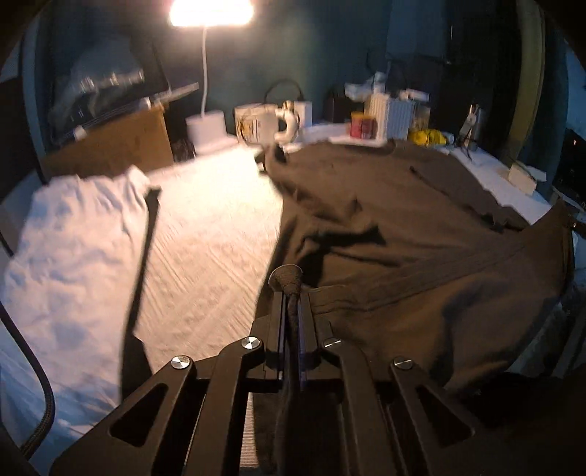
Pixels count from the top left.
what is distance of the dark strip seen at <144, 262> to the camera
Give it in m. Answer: roughly 0.201 m
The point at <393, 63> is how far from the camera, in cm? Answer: roughly 40.3 cm
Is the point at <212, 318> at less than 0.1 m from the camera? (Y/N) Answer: N
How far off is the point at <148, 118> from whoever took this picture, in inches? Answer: roughly 11.0 in
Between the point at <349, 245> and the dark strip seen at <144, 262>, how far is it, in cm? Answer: roughly 21.3 cm
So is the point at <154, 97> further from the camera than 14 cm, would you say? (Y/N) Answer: Y
